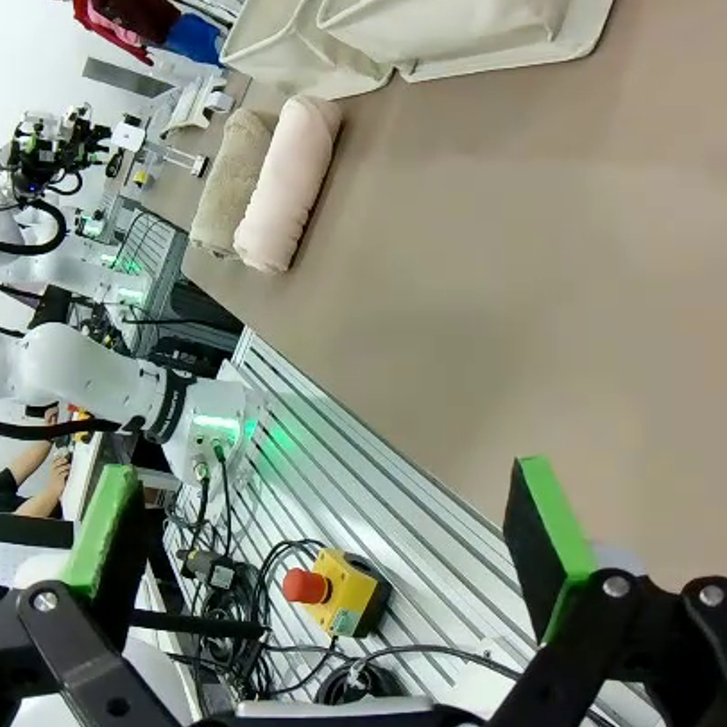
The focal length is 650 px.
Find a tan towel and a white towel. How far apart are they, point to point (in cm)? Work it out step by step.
Tan towel: at (237, 163), depth: about 87.7 cm
White towel: at (298, 162), depth: about 73.6 cm
Gap across the image: about 9.8 cm
Depth gap = 87.7 - 73.6 = 14.1 cm
Total distance = sqrt(gap across the image^2 + depth gap^2) = sqrt(9.8^2 + 14.1^2) = 17.2 cm
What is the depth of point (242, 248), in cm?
76.1
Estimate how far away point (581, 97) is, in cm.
43.6
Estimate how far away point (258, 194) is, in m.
0.753
